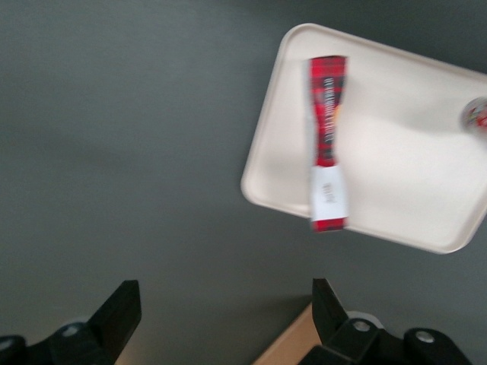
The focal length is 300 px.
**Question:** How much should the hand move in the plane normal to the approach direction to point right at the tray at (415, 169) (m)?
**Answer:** Aligning the claw with the tray at (415, 169) in gripper coordinates takes 0.271 metres to the right and 0.031 metres up.

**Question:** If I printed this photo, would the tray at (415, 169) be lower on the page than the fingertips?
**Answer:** No.

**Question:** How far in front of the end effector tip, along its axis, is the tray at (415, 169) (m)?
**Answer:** The tray at (415, 169) lies ahead of the gripper tips, along the gripper axis, by 0.289 metres.

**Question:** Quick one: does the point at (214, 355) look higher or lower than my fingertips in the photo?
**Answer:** In the photo, the point at (214, 355) appears lower than the fingertips.

